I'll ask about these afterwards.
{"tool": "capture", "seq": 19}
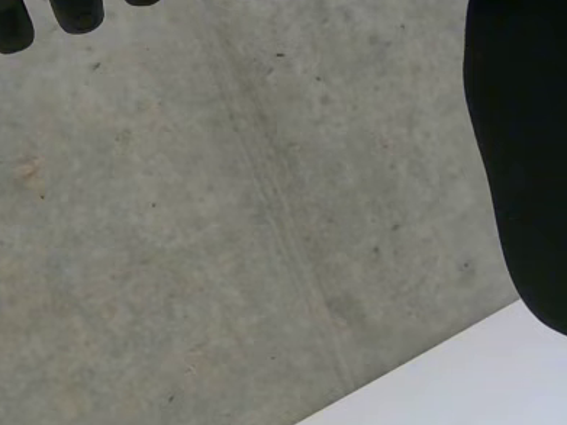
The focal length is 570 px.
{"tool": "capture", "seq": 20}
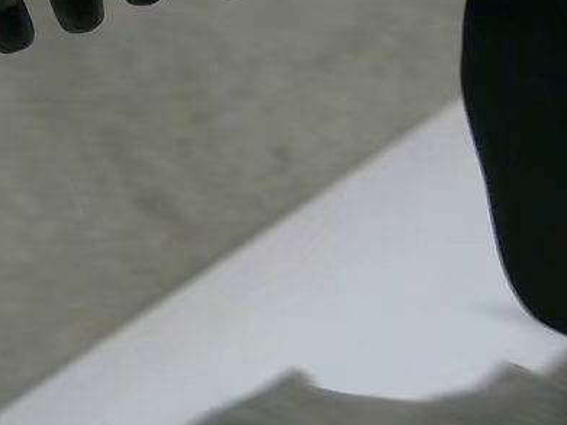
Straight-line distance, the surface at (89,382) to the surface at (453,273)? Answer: Close to 15 in.
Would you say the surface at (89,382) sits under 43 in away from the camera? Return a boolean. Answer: True
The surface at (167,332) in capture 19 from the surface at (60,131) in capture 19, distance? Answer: Around 10 in, point to point.
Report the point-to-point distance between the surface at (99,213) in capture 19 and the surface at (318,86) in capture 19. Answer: Somewhere around 12 in.
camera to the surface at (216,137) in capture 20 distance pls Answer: The camera is 28 in from the surface at (216,137) in capture 20.
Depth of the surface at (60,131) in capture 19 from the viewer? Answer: Estimated at 25 in.
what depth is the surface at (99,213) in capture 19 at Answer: Roughly 25 in.
